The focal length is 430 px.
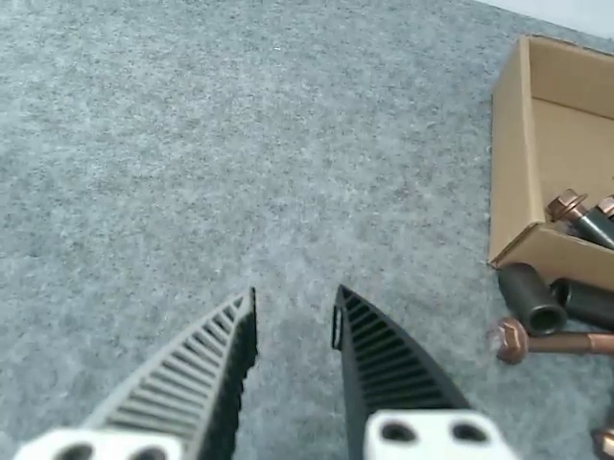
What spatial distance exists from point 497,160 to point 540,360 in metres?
0.116

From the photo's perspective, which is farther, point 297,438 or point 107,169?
point 107,169

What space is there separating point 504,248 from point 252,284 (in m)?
0.122

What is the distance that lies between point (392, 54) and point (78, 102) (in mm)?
198

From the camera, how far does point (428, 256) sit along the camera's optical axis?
8.40 inches

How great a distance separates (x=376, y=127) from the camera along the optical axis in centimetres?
25.7

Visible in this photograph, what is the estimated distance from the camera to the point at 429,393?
0.330 ft

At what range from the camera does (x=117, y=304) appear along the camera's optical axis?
186 mm

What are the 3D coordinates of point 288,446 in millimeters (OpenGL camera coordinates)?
(-6, -82, -168)

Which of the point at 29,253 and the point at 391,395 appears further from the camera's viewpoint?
the point at 29,253

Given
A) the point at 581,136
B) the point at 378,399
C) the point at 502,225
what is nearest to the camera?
the point at 378,399

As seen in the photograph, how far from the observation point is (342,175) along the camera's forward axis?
234mm

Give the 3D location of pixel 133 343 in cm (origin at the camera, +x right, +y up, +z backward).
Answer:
(-7.1, -4.6, -18.0)

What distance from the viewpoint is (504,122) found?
260 mm

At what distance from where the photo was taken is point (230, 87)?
0.851 ft

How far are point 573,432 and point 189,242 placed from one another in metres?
0.185

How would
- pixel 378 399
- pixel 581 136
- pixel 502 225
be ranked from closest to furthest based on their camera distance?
pixel 378 399
pixel 502 225
pixel 581 136

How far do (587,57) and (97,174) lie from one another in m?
0.303

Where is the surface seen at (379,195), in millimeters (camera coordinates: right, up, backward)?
(40, 20, -231)

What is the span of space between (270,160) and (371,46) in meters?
0.126

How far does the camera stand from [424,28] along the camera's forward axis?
307 mm

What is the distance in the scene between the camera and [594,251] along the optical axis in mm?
197

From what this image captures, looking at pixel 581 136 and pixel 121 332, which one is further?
pixel 581 136
